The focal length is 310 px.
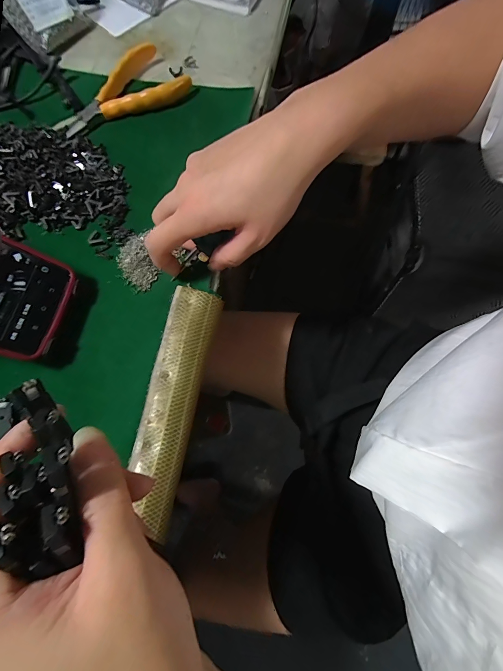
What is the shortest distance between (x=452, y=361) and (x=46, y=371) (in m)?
0.294

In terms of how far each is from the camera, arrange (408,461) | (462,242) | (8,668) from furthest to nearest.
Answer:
(462,242) → (408,461) → (8,668)

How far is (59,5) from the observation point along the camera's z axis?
35.4 cm

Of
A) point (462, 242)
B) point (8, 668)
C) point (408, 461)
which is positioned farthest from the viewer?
point (462, 242)

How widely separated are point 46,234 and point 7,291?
0.087 metres

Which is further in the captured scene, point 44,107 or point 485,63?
point 44,107

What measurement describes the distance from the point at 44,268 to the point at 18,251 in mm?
19

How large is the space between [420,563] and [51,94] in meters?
0.563

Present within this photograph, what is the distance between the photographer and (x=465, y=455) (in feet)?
0.585

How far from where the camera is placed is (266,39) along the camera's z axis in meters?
0.371

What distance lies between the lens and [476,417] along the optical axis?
172mm

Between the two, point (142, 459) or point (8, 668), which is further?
point (142, 459)

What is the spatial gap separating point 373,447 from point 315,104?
0.765ft

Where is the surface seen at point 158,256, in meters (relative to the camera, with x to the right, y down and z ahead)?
(-0.069, -0.059, 0.234)

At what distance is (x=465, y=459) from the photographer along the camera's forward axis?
7.01 inches

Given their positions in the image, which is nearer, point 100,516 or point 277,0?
point 100,516

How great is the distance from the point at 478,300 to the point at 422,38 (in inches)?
30.21

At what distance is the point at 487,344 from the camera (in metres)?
0.173

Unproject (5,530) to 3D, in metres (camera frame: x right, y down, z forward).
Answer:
(-0.077, 0.061, 0.098)

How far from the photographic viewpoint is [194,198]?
20.9cm

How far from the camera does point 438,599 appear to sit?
19.2 centimetres

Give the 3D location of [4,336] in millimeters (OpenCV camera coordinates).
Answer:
(-175, 1, 223)

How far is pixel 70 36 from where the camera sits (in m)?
0.375
